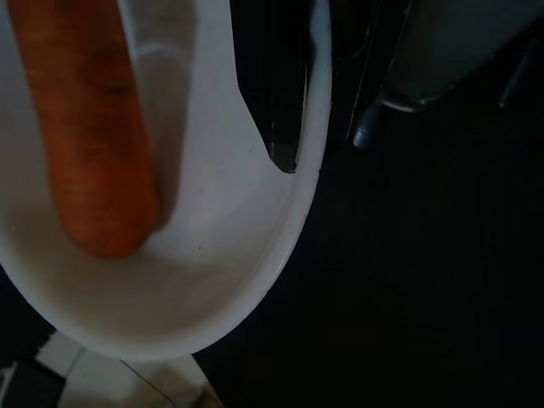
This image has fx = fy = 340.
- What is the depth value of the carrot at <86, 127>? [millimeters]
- about 120 millimeters
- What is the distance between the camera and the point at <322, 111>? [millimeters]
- about 69 millimeters
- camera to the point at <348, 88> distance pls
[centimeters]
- about 6.8 centimeters
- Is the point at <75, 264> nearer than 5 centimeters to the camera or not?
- nope
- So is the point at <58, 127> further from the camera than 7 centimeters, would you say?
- yep
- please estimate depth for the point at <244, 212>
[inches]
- about 4.8 inches
